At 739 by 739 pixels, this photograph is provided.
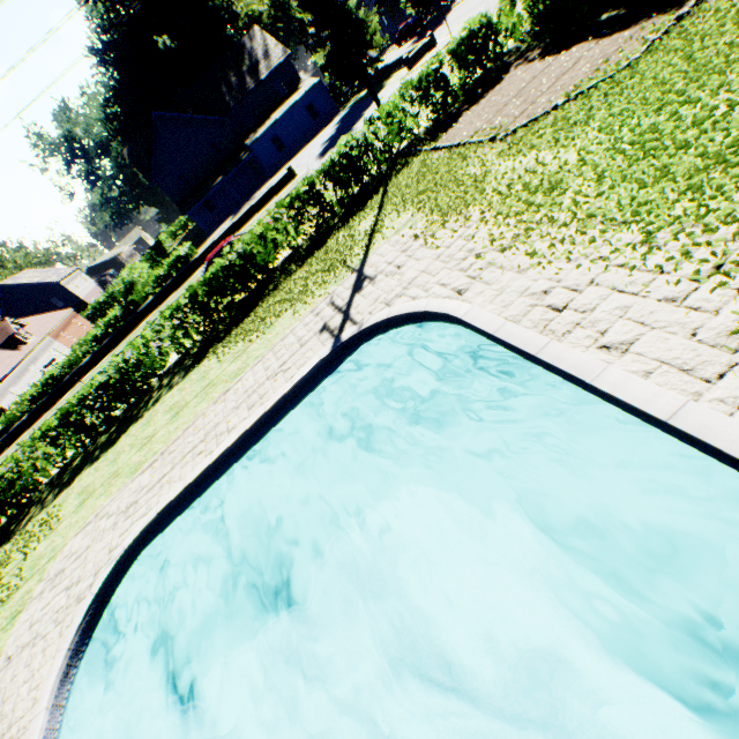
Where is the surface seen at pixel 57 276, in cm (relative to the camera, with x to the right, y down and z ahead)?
(-4686, -1395, 5544)

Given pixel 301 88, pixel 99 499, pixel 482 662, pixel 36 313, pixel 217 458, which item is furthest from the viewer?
pixel 36 313

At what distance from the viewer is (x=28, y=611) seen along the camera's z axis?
29.7 feet

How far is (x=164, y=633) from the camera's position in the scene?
335 inches

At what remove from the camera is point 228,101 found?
40906 mm

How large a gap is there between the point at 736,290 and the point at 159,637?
11973mm

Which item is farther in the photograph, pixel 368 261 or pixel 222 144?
pixel 222 144

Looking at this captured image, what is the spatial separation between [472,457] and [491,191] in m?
6.00

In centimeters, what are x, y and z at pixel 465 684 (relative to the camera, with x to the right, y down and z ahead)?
(142, 464, 545)

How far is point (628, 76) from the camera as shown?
801 cm

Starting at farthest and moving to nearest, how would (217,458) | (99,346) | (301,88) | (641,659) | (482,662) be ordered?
(301,88)
(99,346)
(217,458)
(482,662)
(641,659)

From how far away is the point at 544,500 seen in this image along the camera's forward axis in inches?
254

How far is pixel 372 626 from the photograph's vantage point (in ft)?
22.5

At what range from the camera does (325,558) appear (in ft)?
28.1

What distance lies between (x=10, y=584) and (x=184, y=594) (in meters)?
6.01

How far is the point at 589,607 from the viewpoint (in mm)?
5156

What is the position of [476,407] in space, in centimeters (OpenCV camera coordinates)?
(253, 89, 874)

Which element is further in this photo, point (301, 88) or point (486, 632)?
point (301, 88)

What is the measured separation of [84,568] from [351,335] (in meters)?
8.35

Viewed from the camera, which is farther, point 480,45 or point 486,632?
point 480,45

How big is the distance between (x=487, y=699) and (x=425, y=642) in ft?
3.94

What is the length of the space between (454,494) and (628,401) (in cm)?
447

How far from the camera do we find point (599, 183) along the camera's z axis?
249 inches
